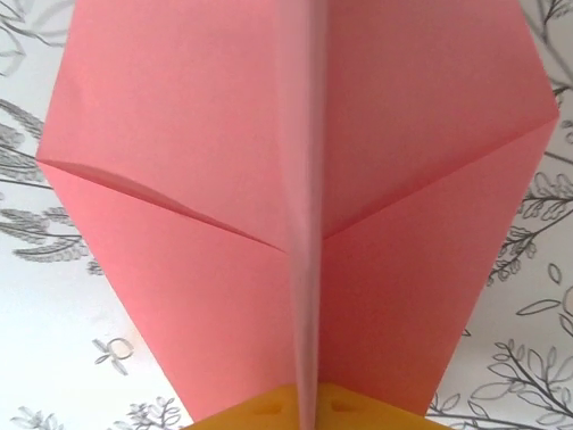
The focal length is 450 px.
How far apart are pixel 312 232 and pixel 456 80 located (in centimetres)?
3.9

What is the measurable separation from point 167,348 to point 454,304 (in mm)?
60

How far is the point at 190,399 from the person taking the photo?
96 mm

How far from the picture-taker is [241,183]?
0.286 feet

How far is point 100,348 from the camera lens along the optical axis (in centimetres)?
10.9

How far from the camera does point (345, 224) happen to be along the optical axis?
0.281ft

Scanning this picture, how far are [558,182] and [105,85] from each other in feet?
0.31

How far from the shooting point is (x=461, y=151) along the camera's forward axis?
0.08 metres

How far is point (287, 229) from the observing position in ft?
0.29

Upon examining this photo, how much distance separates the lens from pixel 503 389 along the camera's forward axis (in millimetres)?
101

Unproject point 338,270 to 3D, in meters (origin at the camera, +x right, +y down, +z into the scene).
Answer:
(0.010, 0.011, 0.087)

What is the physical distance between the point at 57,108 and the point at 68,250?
0.04 metres

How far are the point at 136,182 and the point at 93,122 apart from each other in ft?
0.05

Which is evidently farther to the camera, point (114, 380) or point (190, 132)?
point (114, 380)

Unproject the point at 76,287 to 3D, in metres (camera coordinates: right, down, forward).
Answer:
(-0.050, 0.017, 0.107)

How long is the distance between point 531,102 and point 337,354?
2.46 inches

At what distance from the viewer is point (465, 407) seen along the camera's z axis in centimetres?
10.2

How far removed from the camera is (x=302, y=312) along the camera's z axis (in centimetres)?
8.8

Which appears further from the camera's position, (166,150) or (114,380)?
(114,380)

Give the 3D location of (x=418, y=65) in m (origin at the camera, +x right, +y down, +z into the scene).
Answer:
(0.025, -0.028, 0.083)
